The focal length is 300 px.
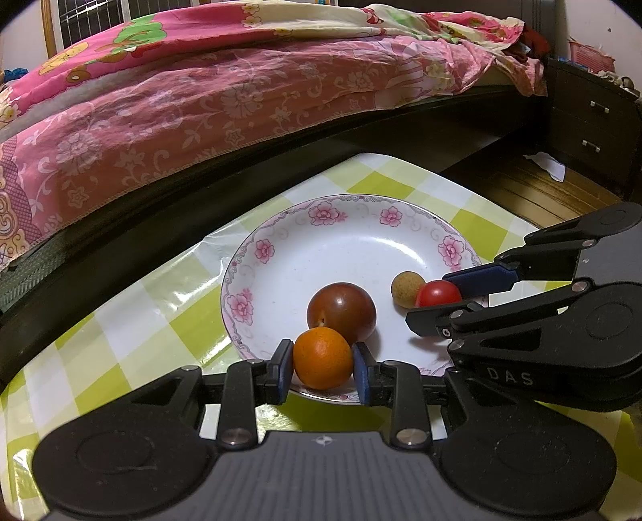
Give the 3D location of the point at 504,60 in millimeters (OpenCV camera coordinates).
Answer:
(497, -596, 539)

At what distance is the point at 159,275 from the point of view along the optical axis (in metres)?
0.237

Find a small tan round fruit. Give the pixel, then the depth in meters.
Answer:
[407,288], 0.190 meters

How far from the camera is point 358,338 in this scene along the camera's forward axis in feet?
0.549

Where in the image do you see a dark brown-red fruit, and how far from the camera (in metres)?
(340, 311), 0.165 metres

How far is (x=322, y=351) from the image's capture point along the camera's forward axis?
13.5cm

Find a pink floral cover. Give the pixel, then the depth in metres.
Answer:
(200, 104), 0.221 metres

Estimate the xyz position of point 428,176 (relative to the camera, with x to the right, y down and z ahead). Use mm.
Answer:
(124, -119, 323)

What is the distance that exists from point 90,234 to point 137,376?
138mm

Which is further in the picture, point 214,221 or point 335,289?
point 214,221

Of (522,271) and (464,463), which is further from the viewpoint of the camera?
(522,271)

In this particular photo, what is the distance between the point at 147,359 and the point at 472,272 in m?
0.232

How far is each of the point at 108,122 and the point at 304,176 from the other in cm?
21.8

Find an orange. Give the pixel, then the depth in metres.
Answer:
(322, 363), 0.133 metres

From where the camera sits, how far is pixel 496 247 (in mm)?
242

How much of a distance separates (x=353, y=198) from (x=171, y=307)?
18.0 centimetres

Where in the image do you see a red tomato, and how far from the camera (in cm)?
(438, 293), 16.8 cm

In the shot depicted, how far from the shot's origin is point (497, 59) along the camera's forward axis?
20.38 inches

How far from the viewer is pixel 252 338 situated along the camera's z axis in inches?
7.00

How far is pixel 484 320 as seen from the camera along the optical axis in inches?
4.33

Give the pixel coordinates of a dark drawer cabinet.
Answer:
(589, 124)

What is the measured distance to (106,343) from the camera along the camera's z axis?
0.643 ft

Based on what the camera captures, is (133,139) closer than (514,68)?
Yes
